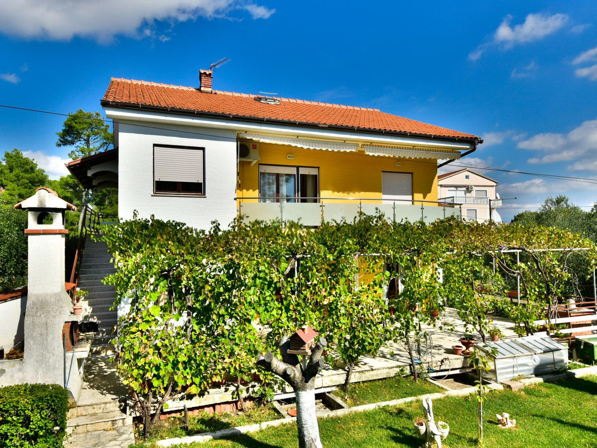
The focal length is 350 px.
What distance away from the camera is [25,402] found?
540 centimetres

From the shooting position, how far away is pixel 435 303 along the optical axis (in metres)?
10.9

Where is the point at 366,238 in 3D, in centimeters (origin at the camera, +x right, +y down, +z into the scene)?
(192, 41, 1021)

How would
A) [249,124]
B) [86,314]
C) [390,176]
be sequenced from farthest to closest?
[390,176], [249,124], [86,314]

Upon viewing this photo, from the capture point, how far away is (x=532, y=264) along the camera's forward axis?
1519 centimetres

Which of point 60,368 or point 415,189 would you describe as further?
point 415,189

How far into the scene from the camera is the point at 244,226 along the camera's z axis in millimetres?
9305

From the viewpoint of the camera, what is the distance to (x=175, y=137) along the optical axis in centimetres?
1370

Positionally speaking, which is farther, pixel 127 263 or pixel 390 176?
pixel 390 176

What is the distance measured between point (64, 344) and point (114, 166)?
9.26 metres

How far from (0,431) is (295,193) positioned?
14.1m

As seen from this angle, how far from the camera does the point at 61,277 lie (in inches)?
304

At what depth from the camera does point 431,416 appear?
7.17m

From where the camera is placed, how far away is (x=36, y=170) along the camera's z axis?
143 feet

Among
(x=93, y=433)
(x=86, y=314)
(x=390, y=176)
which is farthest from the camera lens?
(x=390, y=176)

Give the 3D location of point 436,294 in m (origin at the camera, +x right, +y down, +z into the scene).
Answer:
(4.14, 2.13, 10.86)

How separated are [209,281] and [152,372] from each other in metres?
2.12

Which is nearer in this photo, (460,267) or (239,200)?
(460,267)

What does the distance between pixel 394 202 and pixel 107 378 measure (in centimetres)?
1460

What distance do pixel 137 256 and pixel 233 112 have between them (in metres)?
9.46

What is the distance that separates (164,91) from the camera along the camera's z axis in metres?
17.4

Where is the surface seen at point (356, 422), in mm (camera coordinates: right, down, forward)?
(1314, 4564, 8168)

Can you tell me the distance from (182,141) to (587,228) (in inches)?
1142
